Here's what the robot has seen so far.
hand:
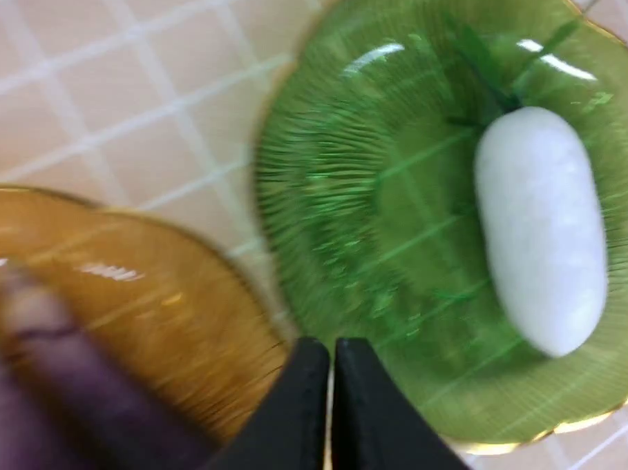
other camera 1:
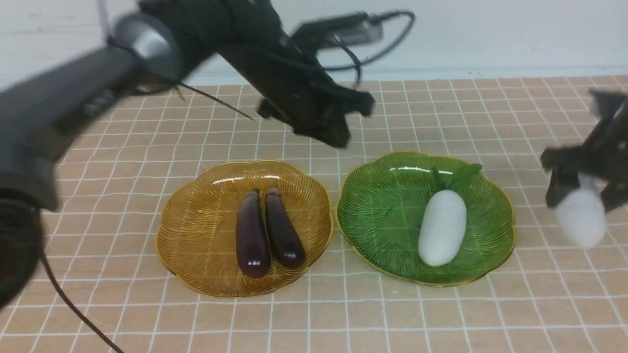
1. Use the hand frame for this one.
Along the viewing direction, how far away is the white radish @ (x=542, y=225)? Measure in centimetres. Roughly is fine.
28
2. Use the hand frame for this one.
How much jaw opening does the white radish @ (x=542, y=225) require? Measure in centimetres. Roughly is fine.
6
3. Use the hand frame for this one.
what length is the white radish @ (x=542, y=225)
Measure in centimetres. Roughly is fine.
12
